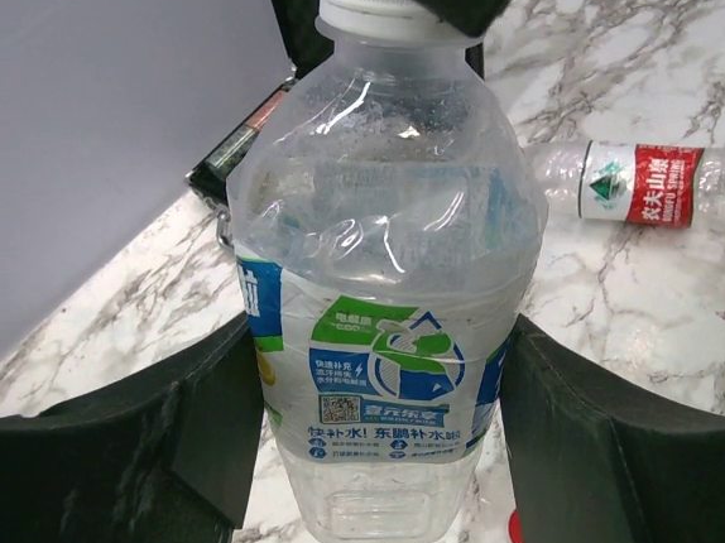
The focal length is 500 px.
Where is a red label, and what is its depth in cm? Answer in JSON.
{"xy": [663, 167], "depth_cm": 37.4}
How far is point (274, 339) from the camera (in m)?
0.11
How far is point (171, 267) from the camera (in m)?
0.57
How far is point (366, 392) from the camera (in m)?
0.11
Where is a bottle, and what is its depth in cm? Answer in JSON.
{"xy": [388, 210], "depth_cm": 9.6}
